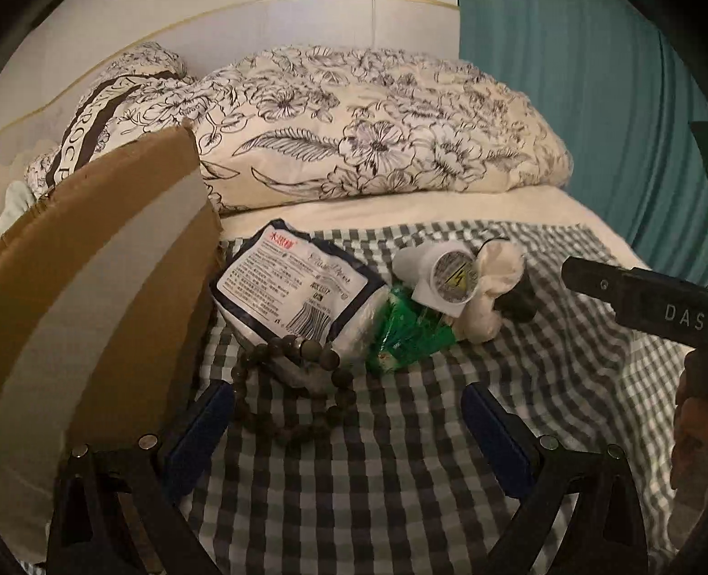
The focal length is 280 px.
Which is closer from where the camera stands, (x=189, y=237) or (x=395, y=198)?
(x=189, y=237)

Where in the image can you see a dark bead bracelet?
[289,384]

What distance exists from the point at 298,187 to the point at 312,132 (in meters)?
0.08

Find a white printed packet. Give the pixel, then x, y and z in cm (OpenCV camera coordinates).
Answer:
(294,284), at (-4.1, -0.2, 19.0)

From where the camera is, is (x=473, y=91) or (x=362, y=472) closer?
(x=362, y=472)

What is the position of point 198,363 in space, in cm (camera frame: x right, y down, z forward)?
(-11.5, 5.5, 17.8)

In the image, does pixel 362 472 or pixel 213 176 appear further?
pixel 213 176

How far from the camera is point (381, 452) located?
5.37 inches

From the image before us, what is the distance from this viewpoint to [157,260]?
0.405 ft

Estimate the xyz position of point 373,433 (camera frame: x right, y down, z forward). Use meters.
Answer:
(0.012, 0.084, 0.146)

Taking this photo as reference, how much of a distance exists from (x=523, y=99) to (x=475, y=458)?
0.73 m

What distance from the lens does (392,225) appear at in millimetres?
307

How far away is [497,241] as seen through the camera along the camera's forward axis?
17.0cm

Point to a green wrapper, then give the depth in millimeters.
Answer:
[403,334], 176 millimeters

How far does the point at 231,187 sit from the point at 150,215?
226 mm

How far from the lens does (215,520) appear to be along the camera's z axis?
0.10 m

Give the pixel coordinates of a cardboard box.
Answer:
(94, 284)

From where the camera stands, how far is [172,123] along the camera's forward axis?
27.8 centimetres

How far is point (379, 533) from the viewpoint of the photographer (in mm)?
100

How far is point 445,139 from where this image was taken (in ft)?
1.16

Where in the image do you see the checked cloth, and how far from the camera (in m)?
(403, 470), 0.128 m

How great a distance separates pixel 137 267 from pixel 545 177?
64.1 centimetres
